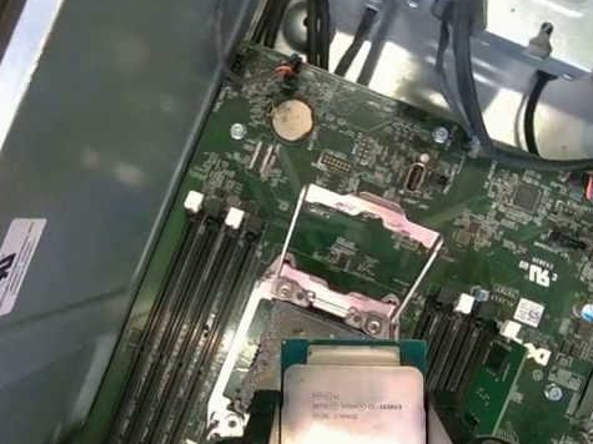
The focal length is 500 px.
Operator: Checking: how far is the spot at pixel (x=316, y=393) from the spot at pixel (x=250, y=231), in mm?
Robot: 98
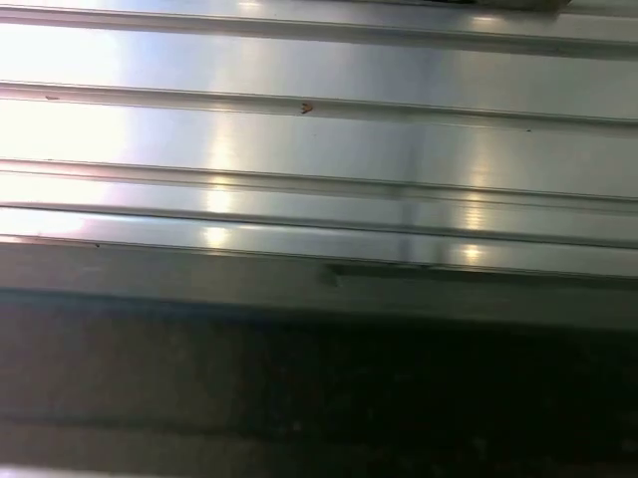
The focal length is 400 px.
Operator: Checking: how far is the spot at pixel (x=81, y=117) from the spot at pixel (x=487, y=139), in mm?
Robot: 215
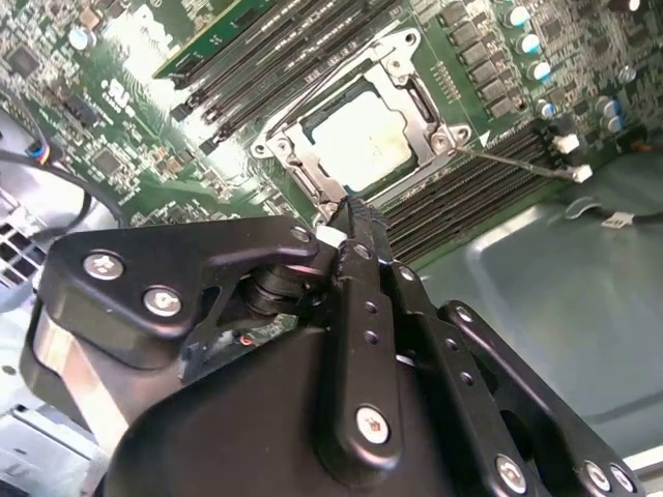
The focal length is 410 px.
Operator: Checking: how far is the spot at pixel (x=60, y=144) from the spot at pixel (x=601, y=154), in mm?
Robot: 298
